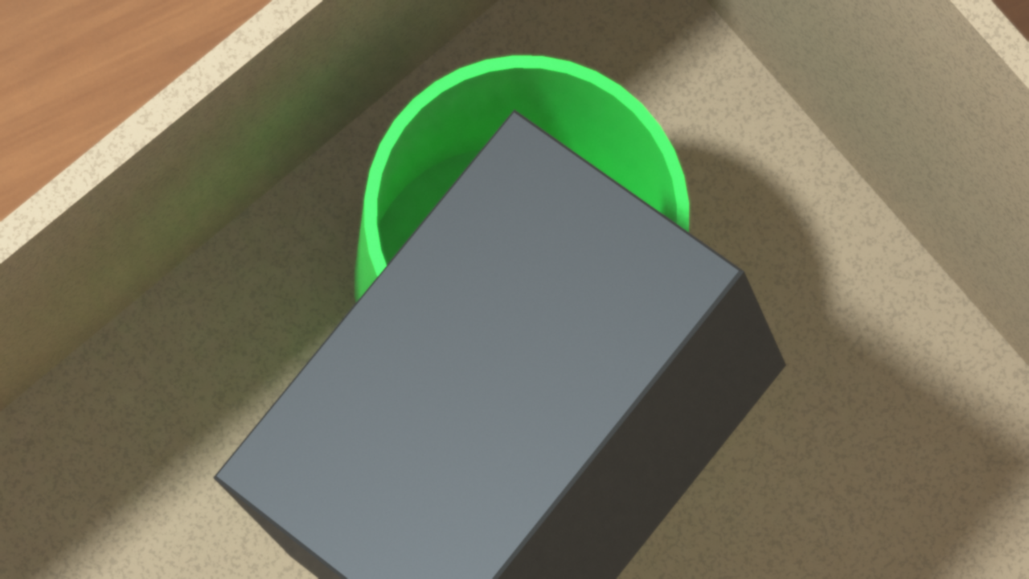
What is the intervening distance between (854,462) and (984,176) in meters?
0.111

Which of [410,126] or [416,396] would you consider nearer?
[416,396]

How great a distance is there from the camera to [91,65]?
1.028 meters

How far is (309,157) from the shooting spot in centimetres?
102.5

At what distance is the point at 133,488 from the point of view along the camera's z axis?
3.300 feet

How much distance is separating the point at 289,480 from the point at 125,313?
0.183 metres

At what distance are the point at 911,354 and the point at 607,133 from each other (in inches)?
4.61

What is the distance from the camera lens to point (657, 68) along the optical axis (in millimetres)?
1036

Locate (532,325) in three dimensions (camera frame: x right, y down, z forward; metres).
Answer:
(0.004, 0.008, 0.844)

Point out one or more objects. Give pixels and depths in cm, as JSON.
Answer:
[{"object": "box", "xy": [511, 385], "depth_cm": 84.0}]

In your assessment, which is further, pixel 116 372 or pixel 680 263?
pixel 116 372

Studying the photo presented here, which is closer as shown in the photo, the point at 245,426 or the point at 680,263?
the point at 680,263

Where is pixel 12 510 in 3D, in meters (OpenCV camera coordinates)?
(-0.133, 0.058, 1.003)

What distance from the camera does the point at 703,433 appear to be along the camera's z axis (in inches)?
34.64

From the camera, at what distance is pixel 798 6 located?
972mm

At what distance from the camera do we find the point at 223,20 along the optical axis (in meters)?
1.033

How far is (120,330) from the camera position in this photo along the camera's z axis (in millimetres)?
1013

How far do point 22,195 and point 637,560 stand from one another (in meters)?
0.192
